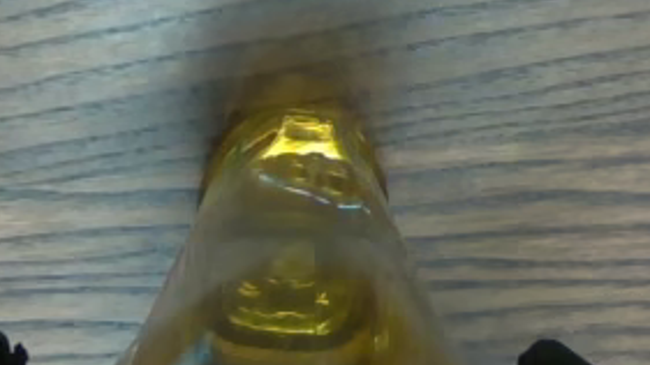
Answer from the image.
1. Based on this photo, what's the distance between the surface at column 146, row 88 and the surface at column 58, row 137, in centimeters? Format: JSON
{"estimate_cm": 2.6}
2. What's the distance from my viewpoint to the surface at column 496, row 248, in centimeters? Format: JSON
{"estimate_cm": 19.5}
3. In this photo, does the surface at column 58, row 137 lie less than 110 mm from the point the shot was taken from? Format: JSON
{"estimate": false}
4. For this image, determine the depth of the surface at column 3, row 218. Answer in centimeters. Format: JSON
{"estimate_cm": 18.9}
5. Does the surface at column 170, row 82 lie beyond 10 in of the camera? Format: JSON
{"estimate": false}
